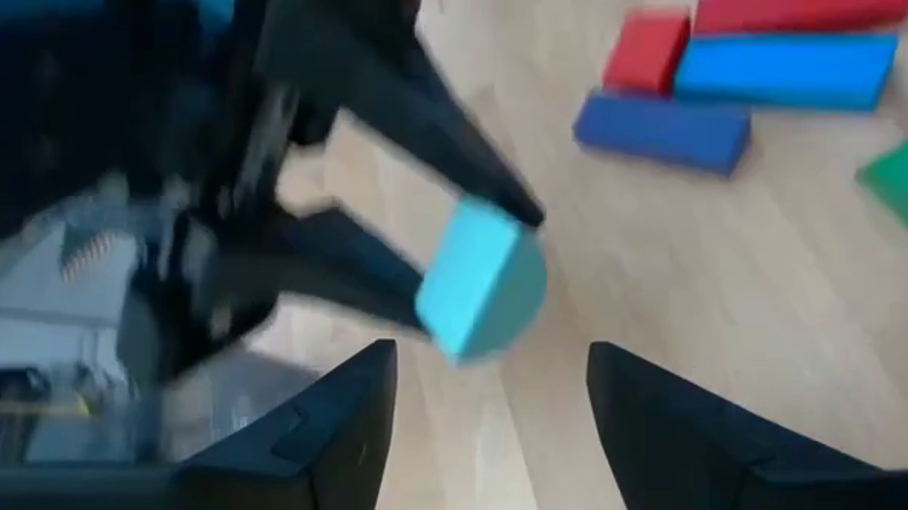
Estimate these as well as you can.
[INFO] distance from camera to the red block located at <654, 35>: 231 mm
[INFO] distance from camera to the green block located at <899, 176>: 168 mm
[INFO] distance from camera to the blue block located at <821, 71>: 193 mm
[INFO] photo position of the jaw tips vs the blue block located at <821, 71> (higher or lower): lower
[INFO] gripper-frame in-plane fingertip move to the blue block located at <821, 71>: 135 mm to the right; 67 mm up
